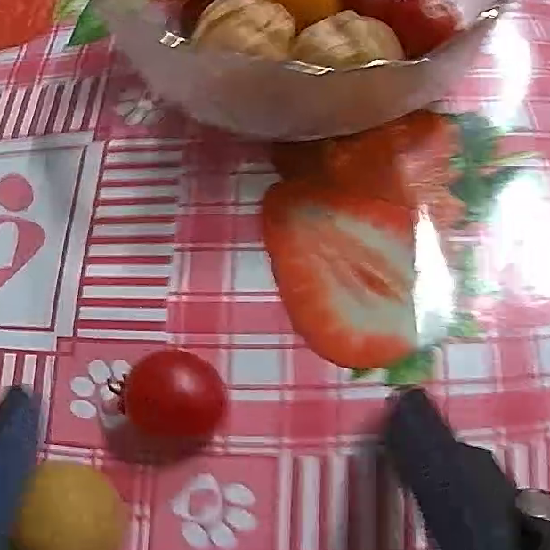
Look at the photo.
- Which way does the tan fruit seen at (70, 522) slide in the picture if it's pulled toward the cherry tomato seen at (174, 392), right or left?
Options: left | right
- right
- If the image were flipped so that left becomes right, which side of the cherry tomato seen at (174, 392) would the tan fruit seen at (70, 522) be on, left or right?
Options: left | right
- right
